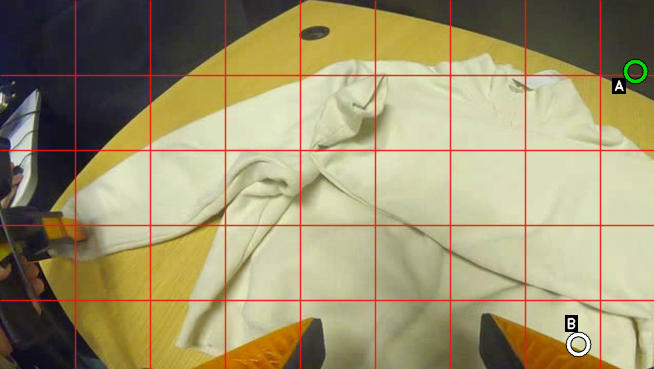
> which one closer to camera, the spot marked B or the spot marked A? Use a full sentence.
Measured from the camera, the closer of the spot marked B and the spot marked A is the spot marked B.
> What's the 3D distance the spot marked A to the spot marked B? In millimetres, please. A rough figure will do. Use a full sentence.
From the spot marked A to the spot marked B it is 494 millimeters.
